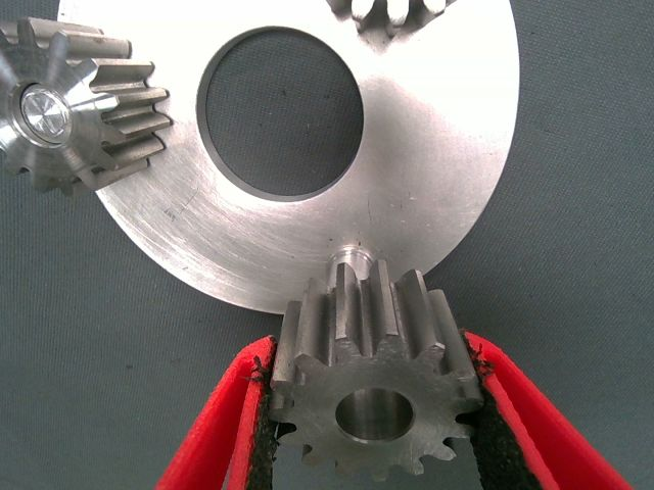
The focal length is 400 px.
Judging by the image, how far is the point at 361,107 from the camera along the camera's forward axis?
0.118 metres

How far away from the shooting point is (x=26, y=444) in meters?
0.195

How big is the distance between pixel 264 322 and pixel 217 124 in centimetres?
7.4

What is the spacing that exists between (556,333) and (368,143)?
0.102 m

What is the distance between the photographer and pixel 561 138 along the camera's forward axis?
0.119 metres

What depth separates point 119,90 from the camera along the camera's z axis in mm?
100

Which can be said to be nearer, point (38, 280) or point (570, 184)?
point (570, 184)

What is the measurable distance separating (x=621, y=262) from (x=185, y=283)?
0.156m

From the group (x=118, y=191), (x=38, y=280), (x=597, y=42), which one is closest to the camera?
(x=597, y=42)

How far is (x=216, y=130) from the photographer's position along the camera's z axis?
12.5cm

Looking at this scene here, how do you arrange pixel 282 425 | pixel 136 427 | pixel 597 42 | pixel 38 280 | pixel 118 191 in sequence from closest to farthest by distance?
pixel 282 425
pixel 597 42
pixel 118 191
pixel 38 280
pixel 136 427

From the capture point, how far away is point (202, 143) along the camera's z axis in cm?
12.3

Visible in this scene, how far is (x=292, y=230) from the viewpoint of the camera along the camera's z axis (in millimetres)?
132

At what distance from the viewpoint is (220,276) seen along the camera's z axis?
0.143 m

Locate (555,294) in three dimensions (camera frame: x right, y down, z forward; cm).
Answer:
(8.1, 1.5, 14.1)

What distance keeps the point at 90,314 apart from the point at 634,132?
0.669 feet

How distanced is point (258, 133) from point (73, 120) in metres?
0.050

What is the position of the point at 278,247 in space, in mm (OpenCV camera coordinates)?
(-18, -2, 135)

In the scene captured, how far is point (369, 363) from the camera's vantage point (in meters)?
0.072

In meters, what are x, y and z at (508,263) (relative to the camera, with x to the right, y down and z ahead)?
(0.062, 0.004, 0.137)

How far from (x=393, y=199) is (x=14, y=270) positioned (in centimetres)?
14.9

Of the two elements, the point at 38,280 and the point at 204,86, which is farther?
the point at 38,280

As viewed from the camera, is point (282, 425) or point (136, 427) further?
point (136, 427)
